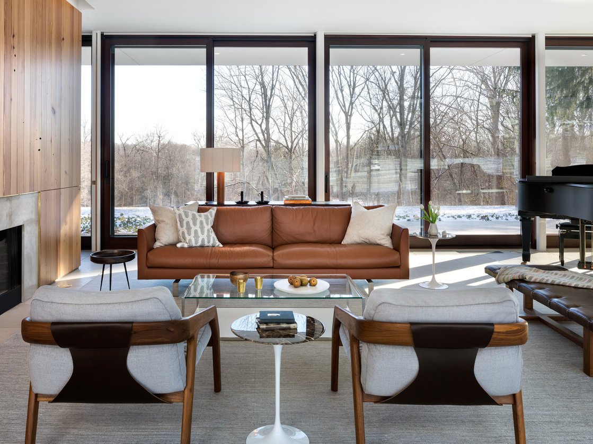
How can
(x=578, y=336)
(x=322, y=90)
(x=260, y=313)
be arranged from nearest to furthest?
(x=260, y=313) → (x=578, y=336) → (x=322, y=90)

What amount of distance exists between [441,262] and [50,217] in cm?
450

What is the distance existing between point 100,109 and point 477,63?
17.7 ft

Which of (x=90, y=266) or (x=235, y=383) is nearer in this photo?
(x=235, y=383)

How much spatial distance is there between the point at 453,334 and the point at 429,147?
19.5 feet

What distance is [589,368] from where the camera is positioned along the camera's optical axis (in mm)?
2938

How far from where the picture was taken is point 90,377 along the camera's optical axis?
1.95 metres

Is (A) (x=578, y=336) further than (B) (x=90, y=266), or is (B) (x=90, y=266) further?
(B) (x=90, y=266)

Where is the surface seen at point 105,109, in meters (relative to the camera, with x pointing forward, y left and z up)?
(7.27, 2.69, 1.59)

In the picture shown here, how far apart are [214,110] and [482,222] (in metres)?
4.20

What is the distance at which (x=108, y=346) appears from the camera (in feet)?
6.26

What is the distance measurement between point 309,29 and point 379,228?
346 cm

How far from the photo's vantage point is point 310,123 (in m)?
7.41

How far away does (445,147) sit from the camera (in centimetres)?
751

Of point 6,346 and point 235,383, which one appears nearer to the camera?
point 235,383

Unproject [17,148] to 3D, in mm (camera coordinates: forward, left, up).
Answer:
(4399, 2373, 623)

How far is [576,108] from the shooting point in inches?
292

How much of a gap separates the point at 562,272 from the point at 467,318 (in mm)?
2330

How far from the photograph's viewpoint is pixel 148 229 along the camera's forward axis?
488cm

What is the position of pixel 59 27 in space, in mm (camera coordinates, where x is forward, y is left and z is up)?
(5324, 2445, 2002)

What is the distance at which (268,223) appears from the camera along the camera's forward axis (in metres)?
5.35

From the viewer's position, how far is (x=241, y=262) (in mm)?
4769

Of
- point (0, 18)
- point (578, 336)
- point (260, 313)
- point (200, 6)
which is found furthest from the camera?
point (200, 6)
